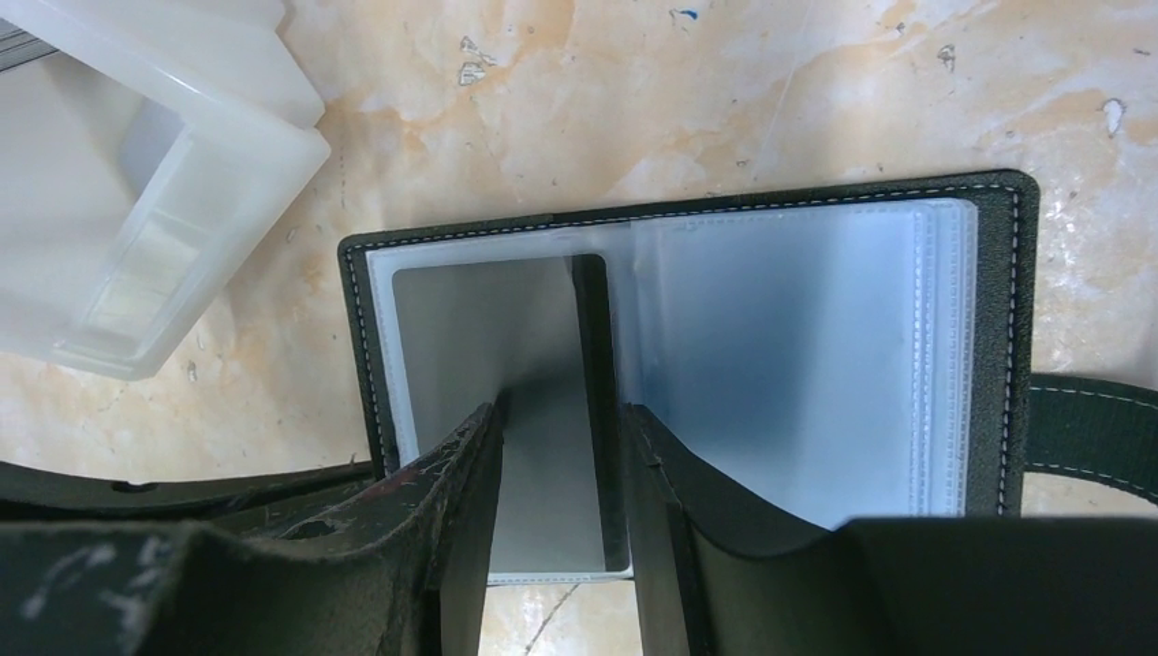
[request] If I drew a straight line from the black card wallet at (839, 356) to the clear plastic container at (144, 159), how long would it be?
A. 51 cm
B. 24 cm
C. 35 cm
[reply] B
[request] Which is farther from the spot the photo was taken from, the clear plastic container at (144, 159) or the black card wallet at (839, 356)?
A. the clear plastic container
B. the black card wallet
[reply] A
